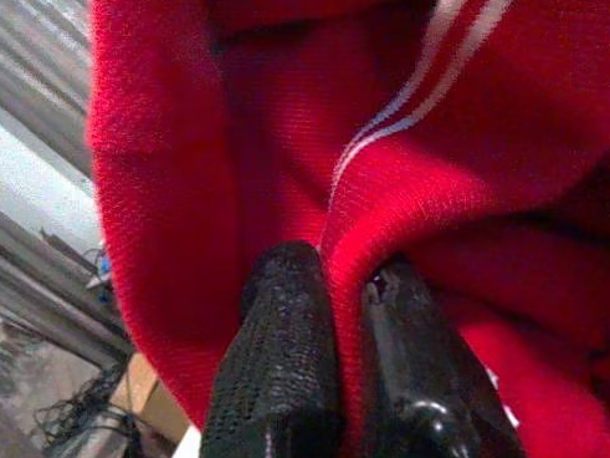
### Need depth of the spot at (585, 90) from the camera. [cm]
7.5 cm

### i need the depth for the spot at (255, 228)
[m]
0.107 m

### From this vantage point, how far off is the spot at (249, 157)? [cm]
10.8 cm

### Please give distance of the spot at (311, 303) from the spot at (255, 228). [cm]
4.0 cm

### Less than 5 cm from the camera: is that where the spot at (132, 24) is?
nope

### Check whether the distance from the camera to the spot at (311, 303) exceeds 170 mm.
nope

